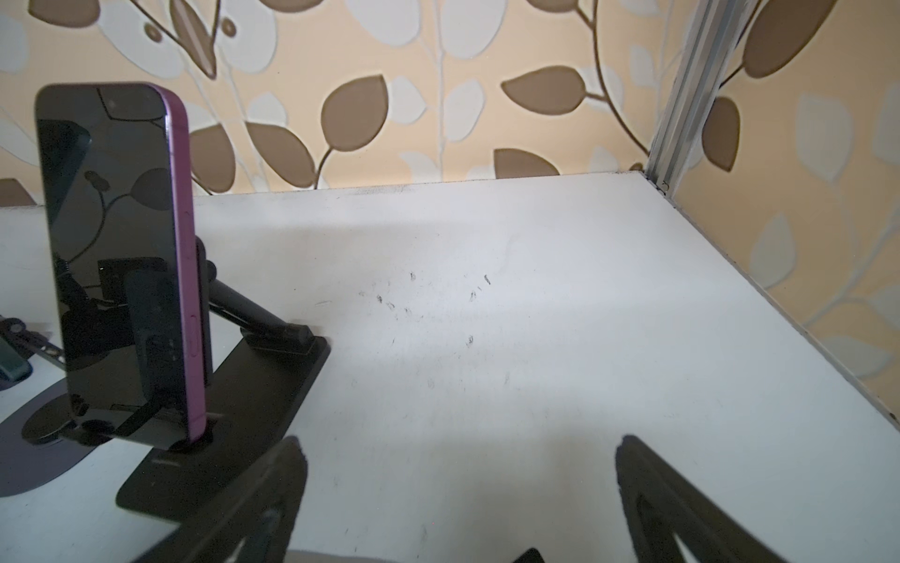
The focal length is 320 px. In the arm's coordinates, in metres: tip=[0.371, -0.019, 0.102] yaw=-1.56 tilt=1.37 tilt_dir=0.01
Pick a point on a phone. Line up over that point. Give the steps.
Phone: at (113, 254)
Going straight down, the gripper lands at: (464, 546)
Offset right in the image: about -0.146 m
Offset up in the image: about 0.070 m
Image right, in the arm's axes = (cos(yaw), sin(yaw)) = (cos(-1.56), sin(-1.56)) = (0.011, -1.000)
Image up, in the arm's axes = (-sin(yaw), cos(yaw)) = (1.000, 0.011)
Move = offset right * image right + offset up * image up = -0.146 * (0.011, -1.000) + 0.070 * (1.000, 0.011) = (0.068, 0.147) m
Goal = tip + move = (0.371, -0.019) + (0.068, 0.147) = (0.439, 0.128) m
Distance to move = sqrt(0.068^2 + 0.147^2) = 0.162 m
Already lined up (within 0.02 m)? 0.162 >= 0.02, so no
